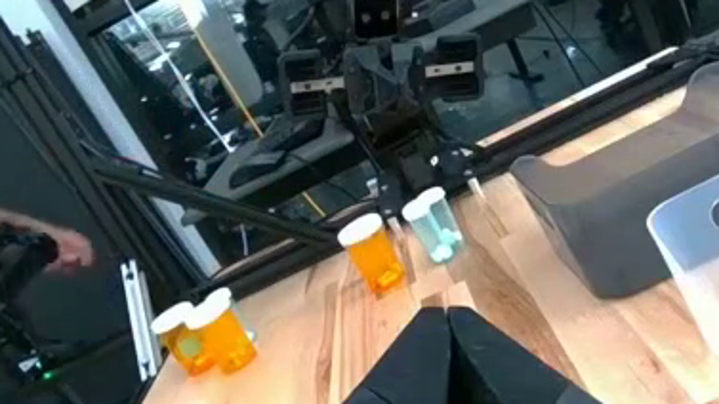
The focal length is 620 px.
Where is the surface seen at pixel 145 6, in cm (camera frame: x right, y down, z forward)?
(-117.5, -108.0, 352.1)

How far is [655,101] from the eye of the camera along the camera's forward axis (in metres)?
0.705

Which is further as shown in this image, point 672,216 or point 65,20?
point 65,20

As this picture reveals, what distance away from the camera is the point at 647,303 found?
38.5 cm

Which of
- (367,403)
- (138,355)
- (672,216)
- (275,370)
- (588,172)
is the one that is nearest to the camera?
(367,403)

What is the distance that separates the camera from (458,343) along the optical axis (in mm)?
88

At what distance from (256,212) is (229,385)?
25.1 centimetres

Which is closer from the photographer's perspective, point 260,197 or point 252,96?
point 260,197

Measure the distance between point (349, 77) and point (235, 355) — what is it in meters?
0.284

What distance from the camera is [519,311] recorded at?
44.8 centimetres

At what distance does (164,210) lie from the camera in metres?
0.817

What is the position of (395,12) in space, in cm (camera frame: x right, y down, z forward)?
(3.5, -17.7, 58.1)

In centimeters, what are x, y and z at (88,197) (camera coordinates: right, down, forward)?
(-31.5, -0.5, 74.1)

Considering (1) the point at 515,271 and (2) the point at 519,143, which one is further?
(2) the point at 519,143

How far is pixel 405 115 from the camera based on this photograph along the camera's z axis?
725 mm

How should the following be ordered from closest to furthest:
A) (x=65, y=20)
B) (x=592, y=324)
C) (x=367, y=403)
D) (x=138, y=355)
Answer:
(x=367, y=403)
(x=592, y=324)
(x=138, y=355)
(x=65, y=20)

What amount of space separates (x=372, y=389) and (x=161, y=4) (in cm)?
378.3

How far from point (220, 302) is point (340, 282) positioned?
0.135m

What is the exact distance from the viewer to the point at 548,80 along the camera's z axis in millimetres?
3354

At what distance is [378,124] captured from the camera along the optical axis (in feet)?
2.357

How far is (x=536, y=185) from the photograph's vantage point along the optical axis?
1.602 ft

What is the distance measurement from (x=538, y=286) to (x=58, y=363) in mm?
675

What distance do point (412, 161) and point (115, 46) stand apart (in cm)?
331.6
